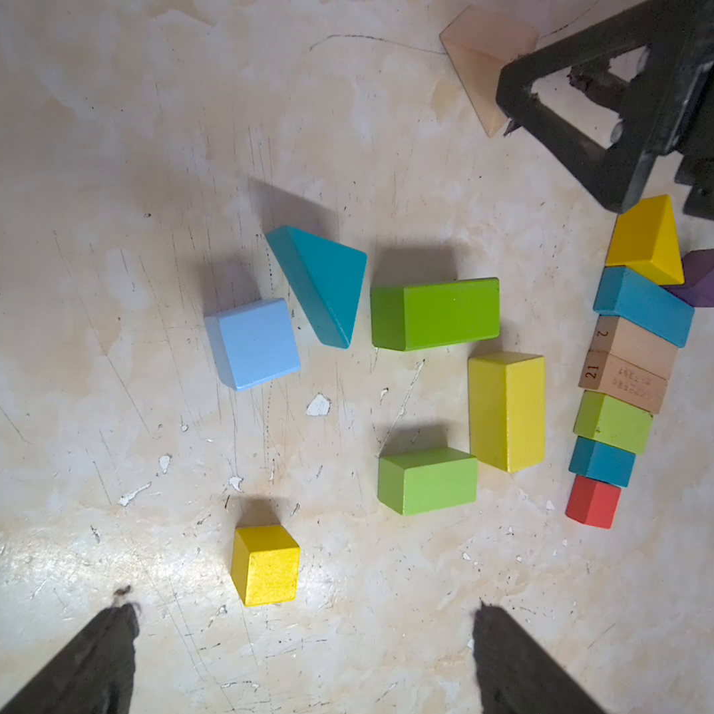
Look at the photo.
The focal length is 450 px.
Input: how far do I still have to push forward to be even with the block column at [626, 372]
Answer in cm.
Output: 21.5 centimeters.
Input: Looking at the gripper, is the block column at [626, 372] off to its left or its right?
Output: Right.
